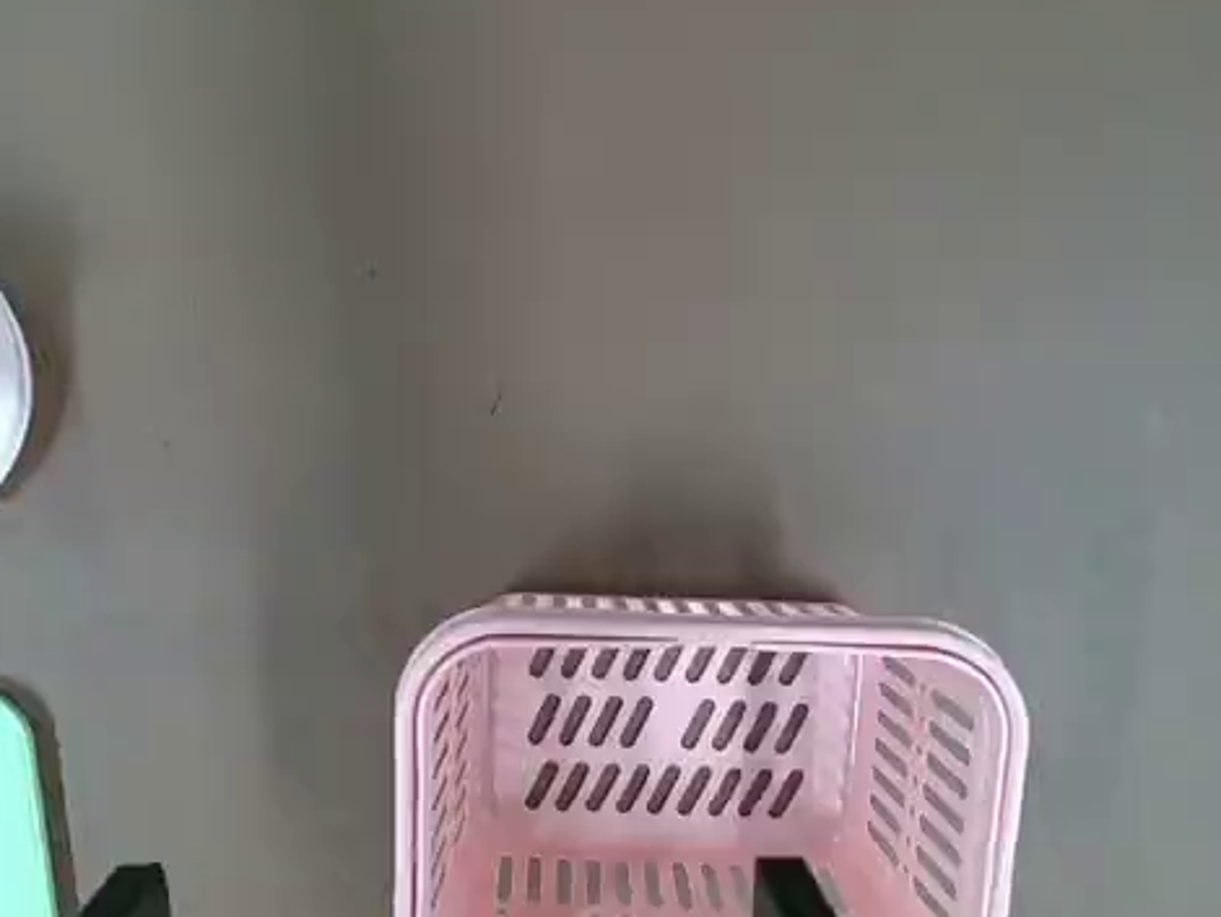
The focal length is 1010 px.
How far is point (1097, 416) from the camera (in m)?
0.558
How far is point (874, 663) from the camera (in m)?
0.572
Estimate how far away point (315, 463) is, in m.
0.580
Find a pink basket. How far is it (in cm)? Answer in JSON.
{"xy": [606, 754], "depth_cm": 59.9}
